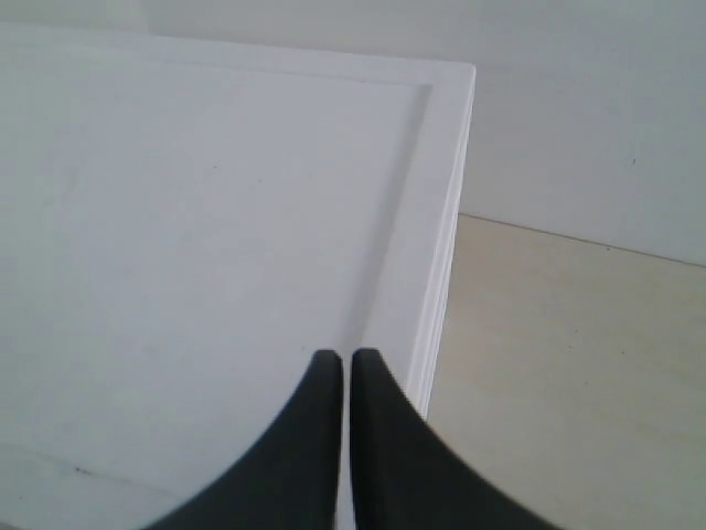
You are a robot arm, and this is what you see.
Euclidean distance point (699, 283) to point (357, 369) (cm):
46
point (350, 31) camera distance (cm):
41
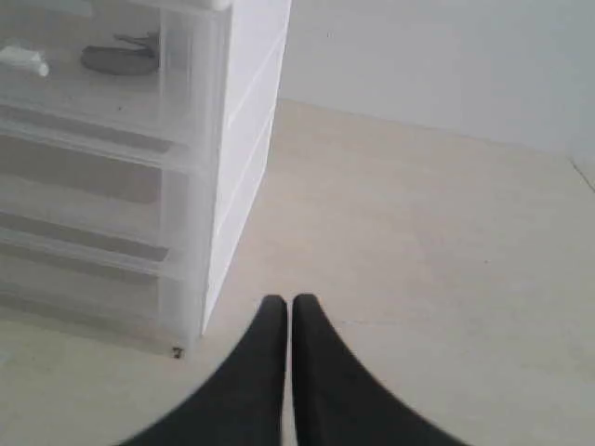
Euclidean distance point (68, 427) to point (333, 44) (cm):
52
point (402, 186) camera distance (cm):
52
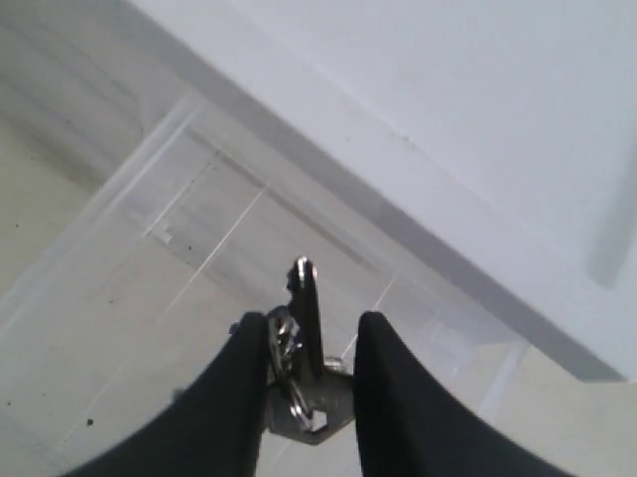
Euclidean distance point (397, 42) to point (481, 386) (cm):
30
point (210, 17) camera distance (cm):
14
